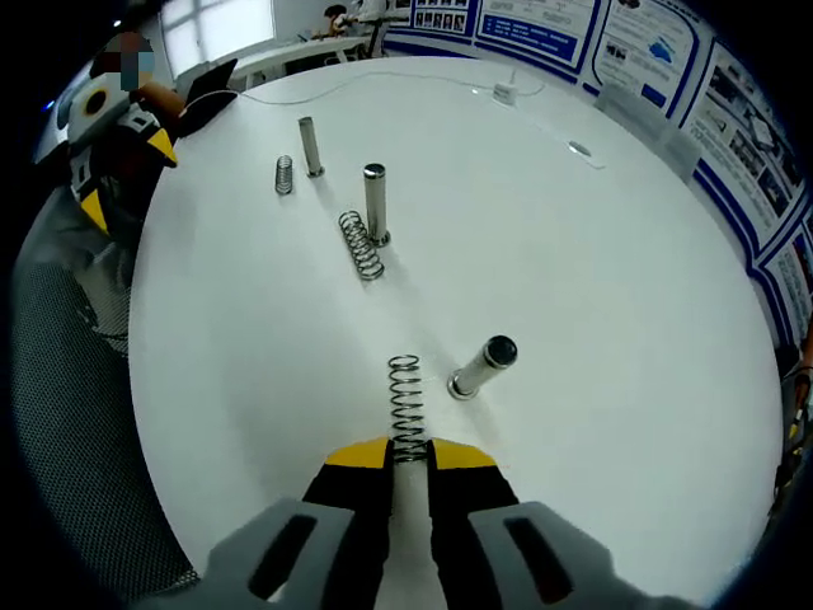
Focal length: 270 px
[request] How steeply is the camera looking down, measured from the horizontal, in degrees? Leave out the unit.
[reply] 62
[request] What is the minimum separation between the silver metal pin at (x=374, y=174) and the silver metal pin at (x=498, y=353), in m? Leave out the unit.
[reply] 0.094
